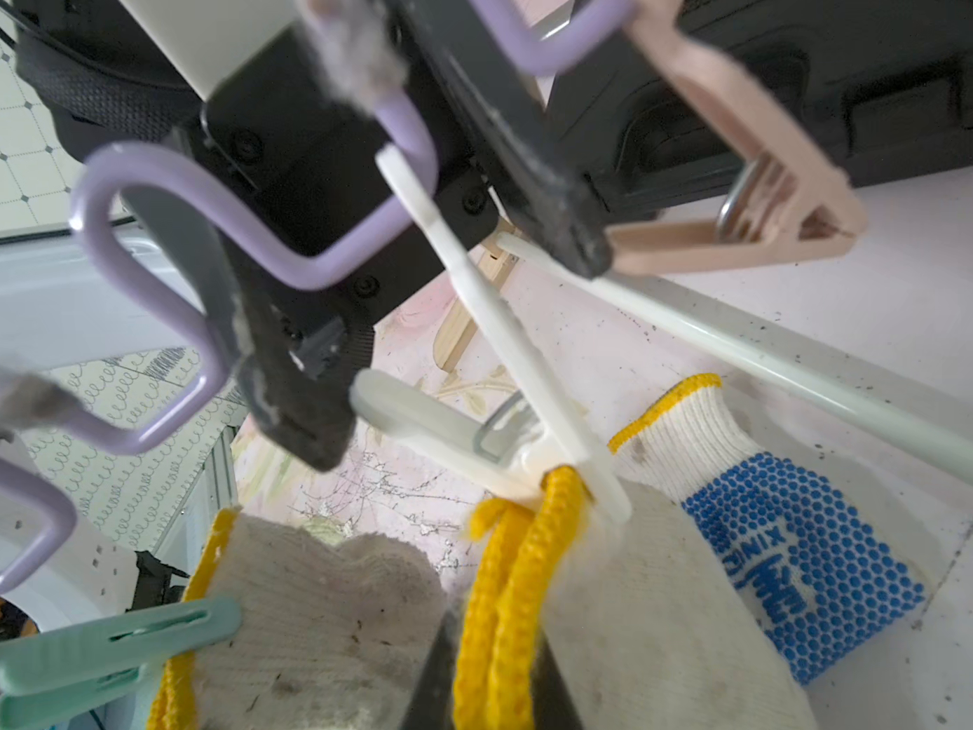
You point straight at the black case at pixel [900, 47] after moving 15.9 centimeters right and 10.9 centimeters up.
Projected onto the approach axis, the distance from the fingertips to the black case at pixel [900, 47] comes to 15.0 centimeters.
